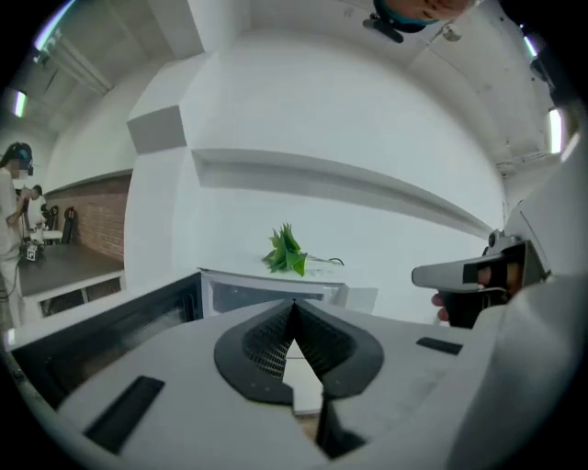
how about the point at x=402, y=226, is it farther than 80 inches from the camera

no

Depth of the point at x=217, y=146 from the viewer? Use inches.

about 21.8 inches

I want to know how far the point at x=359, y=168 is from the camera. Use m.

about 0.641 metres

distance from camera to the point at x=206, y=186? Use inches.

about 27.8 inches

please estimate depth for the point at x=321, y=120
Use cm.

about 60.7 centimetres

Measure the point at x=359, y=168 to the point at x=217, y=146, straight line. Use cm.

about 72.0 centimetres

